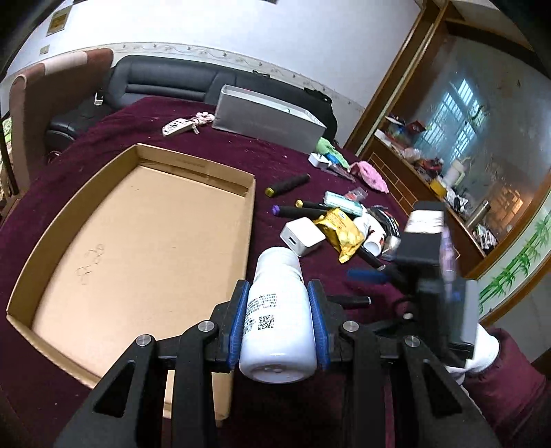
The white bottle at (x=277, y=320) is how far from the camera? 0.082 m.
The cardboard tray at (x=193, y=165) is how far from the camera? 0.277 m.
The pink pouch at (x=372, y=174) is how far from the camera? 0.595 m.
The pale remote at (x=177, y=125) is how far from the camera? 0.374 m.
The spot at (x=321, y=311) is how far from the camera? 0.089 m.
